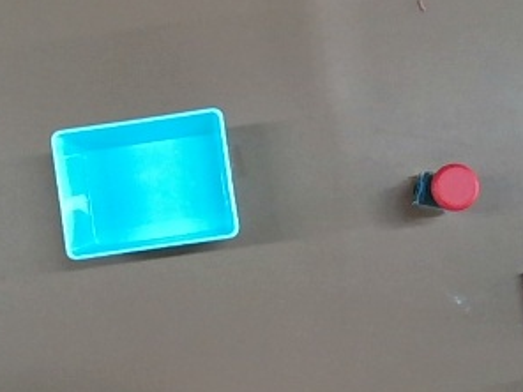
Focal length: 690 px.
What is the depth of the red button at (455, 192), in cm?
56.1
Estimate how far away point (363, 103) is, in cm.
63.2
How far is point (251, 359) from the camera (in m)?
0.628
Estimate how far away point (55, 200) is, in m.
0.634
